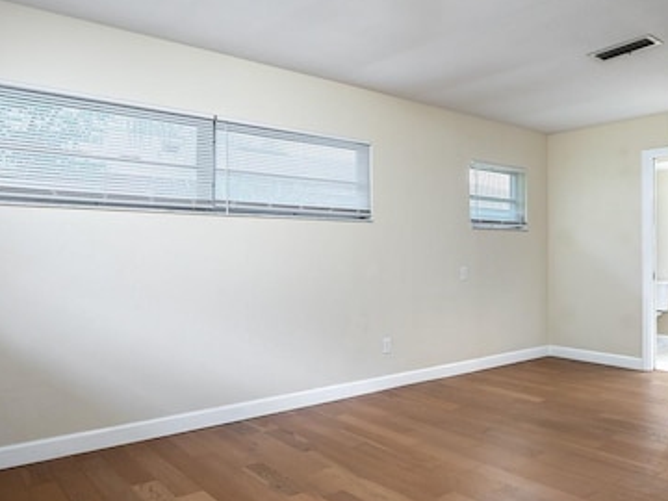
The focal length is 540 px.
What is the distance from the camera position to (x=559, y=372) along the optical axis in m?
5.14

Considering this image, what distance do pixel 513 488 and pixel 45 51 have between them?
3.44 metres

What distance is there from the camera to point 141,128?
3.45 m

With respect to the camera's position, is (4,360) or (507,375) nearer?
(4,360)

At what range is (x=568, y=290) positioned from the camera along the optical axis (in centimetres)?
578

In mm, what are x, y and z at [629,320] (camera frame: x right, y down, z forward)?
(2986, 698, 5234)

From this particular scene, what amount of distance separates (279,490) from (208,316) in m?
1.36

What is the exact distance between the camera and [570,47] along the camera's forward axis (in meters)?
3.44

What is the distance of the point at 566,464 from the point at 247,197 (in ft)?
8.56

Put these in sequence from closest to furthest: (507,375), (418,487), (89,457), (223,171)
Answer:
(418,487) < (89,457) < (223,171) < (507,375)

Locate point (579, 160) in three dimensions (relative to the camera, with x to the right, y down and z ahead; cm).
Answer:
(269, -98, 565)

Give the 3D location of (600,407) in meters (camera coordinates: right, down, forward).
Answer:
(2.01, 1.17, 3.94)

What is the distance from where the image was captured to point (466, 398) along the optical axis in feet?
14.0

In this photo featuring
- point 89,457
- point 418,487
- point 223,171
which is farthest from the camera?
point 223,171

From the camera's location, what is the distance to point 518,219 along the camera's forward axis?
5.73 meters

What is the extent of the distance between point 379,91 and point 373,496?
3.18m

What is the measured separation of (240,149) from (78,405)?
6.22 feet

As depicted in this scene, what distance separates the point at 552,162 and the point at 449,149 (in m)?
1.64

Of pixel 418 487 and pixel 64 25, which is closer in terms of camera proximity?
pixel 418 487

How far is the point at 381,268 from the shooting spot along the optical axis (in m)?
4.54

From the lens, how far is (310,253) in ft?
13.6

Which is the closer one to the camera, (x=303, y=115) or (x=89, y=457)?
(x=89, y=457)

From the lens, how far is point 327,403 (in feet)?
13.6
